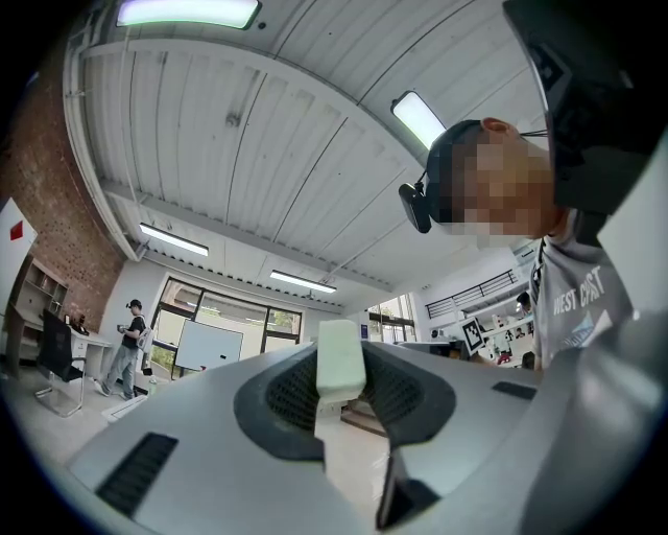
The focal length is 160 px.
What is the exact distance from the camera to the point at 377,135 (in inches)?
38.31

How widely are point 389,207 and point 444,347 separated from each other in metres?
1.82

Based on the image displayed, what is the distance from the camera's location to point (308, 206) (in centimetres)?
177.3

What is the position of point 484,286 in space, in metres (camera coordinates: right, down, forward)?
(7.125, 0.918, 5.981)

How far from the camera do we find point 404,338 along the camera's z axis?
668.4cm

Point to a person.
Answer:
(129,340)

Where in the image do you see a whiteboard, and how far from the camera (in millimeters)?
[208, 346], 2306 millimeters

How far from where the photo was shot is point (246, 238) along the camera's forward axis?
6.664 feet

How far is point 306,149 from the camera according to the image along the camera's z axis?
1222mm

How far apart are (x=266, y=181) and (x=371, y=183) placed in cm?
110.3

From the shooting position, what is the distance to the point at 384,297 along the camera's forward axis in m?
3.69

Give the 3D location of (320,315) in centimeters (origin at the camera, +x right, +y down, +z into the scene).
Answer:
(-49.2, 138.6, 450.4)

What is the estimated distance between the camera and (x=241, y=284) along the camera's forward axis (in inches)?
134.60

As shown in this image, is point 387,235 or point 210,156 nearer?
point 210,156

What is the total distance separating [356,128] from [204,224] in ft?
7.04

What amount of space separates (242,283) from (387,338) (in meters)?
5.66

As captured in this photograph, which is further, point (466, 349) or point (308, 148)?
point (308, 148)

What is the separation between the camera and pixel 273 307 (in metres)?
4.05

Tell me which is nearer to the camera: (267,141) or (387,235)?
(267,141)
